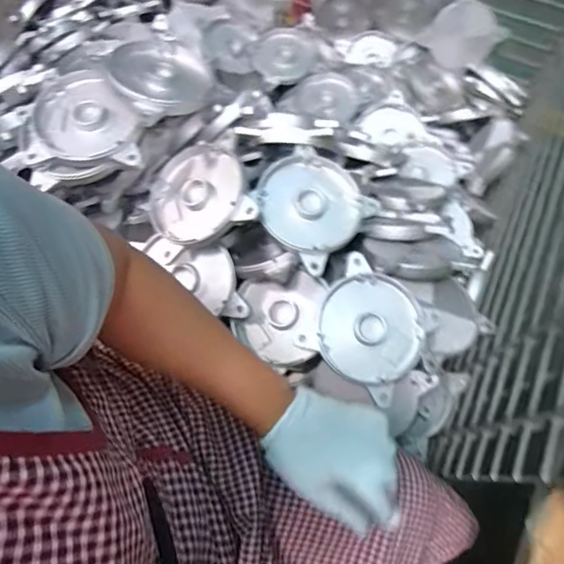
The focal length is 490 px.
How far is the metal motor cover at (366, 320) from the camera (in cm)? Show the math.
Opposite edges: (327, 292), (428, 372)
Physical size ≈ 16.4 cm
Apparent size = √((428 - 327)² + (372 - 292)²) = 129 px
Distance = focal length × physical size / apparent size = 490 × 16.4 / 129 = 62.3 cm
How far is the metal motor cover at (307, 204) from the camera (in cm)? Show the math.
Opposite edges: (270, 164), (350, 242)
Physical size ≈ 14.8 cm
Apparent size = √((350 - 270)² + (242 - 164)²) = 112 px
Distance = focal length × physical size / apparent size = 490 × 14.8 / 112 = 64.8 cm
